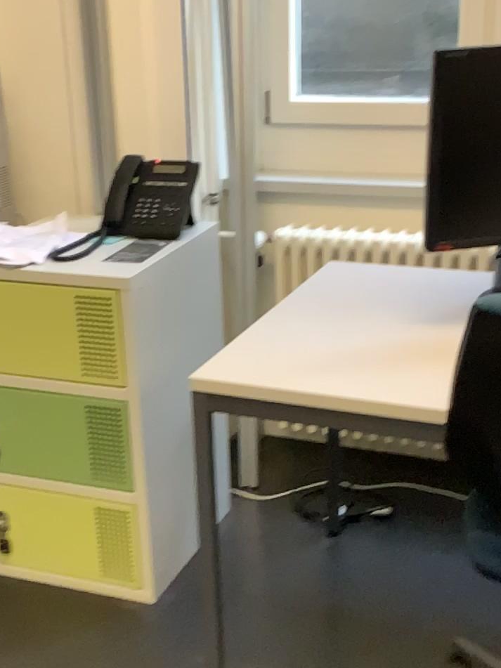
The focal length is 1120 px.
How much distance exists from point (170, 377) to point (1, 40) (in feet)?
3.34

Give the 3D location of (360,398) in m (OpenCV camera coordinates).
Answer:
(0.18, 0.11, 1.89)

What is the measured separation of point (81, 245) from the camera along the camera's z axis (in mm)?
2624

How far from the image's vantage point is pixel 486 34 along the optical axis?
3029 millimetres

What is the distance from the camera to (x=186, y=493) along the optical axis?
9.11 ft

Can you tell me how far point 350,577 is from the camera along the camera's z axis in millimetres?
2715

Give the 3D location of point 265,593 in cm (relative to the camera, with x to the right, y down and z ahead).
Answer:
(4, 62, 266)

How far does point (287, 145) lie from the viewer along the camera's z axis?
328cm

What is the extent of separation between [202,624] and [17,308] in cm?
83

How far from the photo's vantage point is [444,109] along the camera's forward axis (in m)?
2.08

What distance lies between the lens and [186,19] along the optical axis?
2.97m

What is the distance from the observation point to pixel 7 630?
8.31ft

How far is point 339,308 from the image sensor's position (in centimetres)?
232

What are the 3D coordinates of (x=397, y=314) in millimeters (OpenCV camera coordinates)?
(294, -39, 2273)
